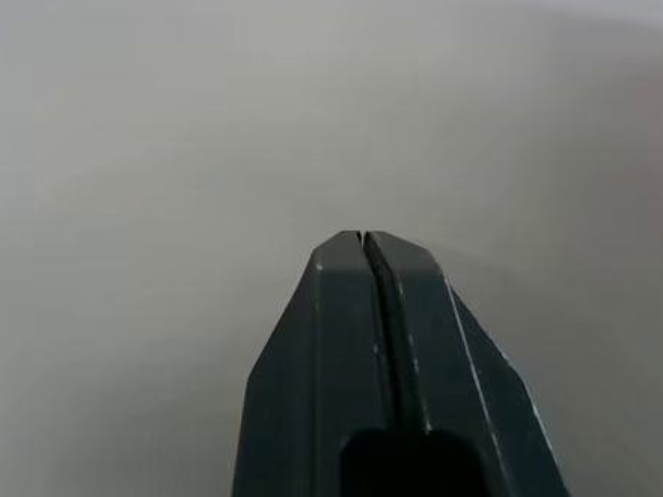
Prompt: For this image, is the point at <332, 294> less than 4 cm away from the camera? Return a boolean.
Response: False

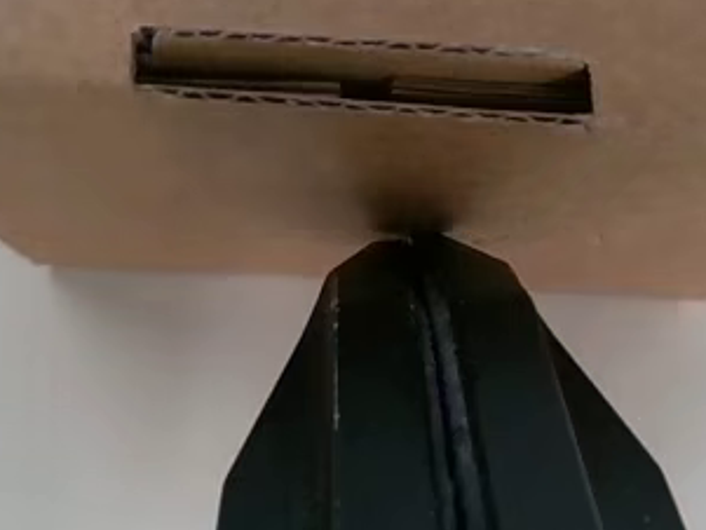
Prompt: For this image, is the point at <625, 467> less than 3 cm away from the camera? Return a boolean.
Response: False

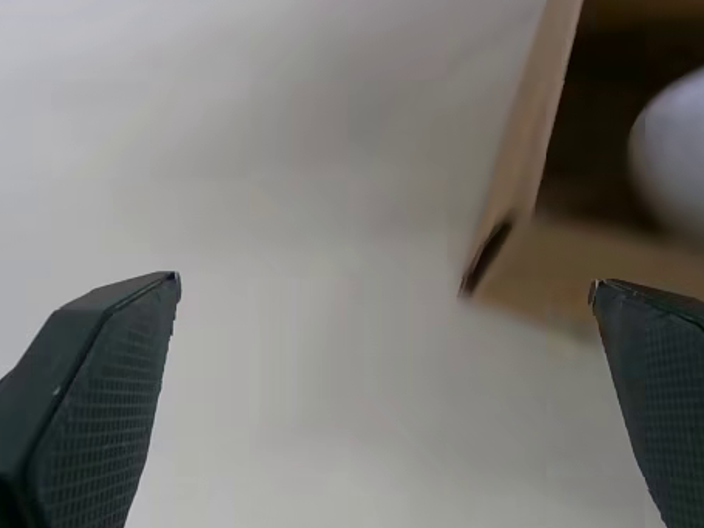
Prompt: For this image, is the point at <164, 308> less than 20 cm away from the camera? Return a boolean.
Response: True

